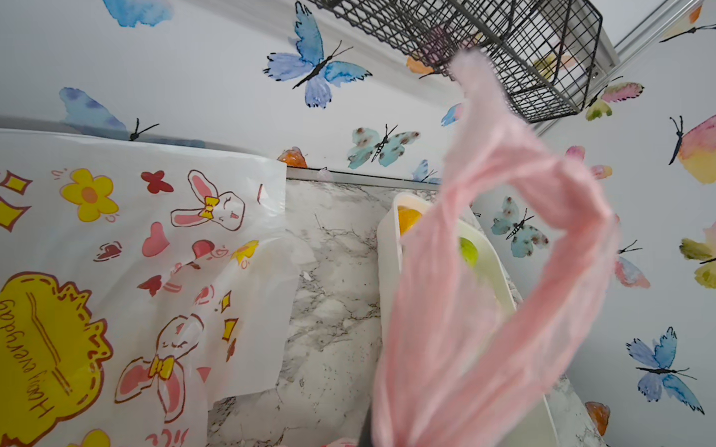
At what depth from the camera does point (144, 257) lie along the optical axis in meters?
0.269

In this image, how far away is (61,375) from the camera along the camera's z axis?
0.207 meters

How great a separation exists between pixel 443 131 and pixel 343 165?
206mm

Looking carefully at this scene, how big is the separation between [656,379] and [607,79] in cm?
56.8

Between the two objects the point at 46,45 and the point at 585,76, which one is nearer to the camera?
the point at 46,45

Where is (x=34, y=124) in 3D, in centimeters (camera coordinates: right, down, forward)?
(-30.1, -8.9, 34.3)

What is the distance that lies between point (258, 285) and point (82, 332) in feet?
0.353

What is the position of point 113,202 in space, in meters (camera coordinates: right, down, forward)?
(-0.194, -0.017, 0.289)

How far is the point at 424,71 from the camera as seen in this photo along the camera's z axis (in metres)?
0.485

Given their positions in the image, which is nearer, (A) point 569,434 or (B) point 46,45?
(B) point 46,45

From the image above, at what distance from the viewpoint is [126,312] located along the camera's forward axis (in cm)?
23.2

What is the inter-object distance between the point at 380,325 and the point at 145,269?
28.3 cm

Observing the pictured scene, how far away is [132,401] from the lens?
218 millimetres

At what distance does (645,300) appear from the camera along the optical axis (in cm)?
61.9

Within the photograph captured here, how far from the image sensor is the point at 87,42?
0.303 metres

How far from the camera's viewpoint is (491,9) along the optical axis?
0.410m

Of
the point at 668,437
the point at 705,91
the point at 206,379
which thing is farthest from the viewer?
the point at 668,437

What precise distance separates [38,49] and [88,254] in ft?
0.570

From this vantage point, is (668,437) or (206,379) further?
(668,437)

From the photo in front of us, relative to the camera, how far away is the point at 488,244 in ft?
1.941

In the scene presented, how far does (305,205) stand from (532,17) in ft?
1.342

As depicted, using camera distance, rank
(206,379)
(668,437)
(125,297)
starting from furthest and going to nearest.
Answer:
1. (668,437)
2. (206,379)
3. (125,297)

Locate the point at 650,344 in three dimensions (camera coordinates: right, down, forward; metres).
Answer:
(0.574, 0.220, 0.615)
